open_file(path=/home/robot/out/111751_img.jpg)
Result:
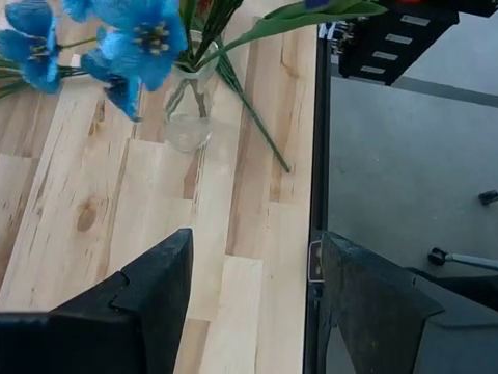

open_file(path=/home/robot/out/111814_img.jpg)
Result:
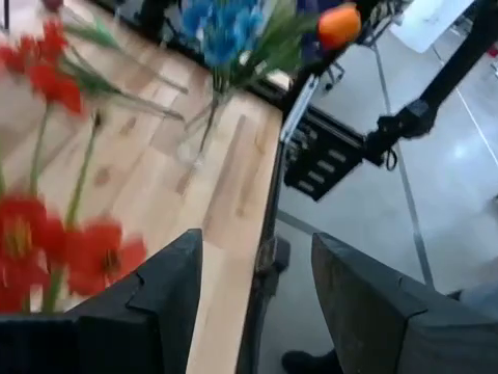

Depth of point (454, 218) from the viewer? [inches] 113.5
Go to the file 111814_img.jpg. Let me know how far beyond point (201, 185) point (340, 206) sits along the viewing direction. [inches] 65.2
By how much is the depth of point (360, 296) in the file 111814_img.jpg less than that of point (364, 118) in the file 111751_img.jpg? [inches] 55.9
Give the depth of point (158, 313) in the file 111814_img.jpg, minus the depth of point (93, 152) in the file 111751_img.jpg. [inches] -12.4
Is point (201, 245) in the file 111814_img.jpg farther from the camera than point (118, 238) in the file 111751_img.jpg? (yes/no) No
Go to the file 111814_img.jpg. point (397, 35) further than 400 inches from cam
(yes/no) No
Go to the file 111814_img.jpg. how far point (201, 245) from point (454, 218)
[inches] 129.5
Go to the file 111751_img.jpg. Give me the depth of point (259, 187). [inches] 15.7
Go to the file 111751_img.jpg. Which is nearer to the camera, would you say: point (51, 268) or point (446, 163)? point (51, 268)
